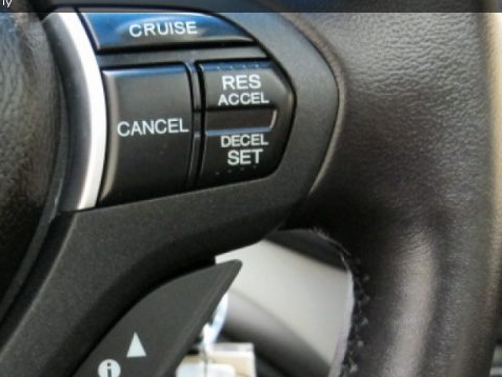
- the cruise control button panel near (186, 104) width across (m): 0.049
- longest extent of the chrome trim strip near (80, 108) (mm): 47
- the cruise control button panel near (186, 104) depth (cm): 31.8
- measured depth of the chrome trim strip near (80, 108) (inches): 12.5
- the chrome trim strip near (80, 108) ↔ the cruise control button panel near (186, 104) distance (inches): 1.0
